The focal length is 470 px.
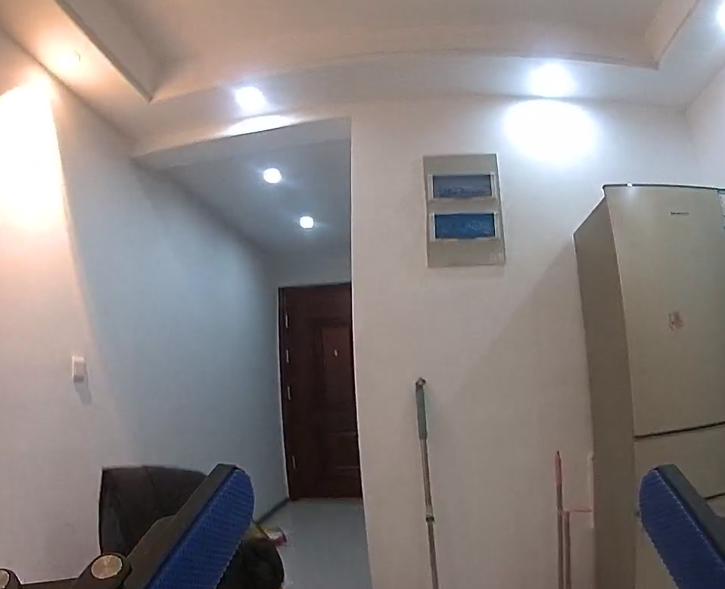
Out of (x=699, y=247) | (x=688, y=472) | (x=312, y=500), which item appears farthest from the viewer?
(x=312, y=500)

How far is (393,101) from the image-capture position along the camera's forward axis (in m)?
2.086

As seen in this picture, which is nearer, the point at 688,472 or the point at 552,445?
the point at 688,472

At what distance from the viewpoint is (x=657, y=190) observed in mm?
1301

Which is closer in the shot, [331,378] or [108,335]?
[108,335]

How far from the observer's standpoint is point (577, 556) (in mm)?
1522

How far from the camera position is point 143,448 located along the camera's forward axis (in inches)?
88.51

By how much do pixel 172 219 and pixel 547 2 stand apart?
7.941 feet

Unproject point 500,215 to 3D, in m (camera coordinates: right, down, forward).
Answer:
(0.574, -0.341, 1.888)

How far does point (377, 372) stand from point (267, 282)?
113.78 inches

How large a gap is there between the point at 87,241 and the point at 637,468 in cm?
243.3

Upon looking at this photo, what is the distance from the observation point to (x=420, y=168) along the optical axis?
1993 mm

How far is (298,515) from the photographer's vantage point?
3832 millimetres

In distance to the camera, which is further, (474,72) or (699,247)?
(474,72)

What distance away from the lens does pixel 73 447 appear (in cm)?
170.2

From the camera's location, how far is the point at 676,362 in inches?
47.11

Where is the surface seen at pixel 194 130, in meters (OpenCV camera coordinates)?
(-0.909, -0.857, 2.237)

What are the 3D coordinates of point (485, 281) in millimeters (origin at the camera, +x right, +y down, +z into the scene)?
(497, -57, 1847)

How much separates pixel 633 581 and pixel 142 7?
9.375ft

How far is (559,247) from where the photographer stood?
182.0 cm

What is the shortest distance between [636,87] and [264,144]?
1.881 metres

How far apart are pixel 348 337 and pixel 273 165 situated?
2191 millimetres

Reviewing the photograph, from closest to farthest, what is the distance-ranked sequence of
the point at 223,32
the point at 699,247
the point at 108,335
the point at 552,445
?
the point at 699,247 → the point at 552,445 → the point at 223,32 → the point at 108,335
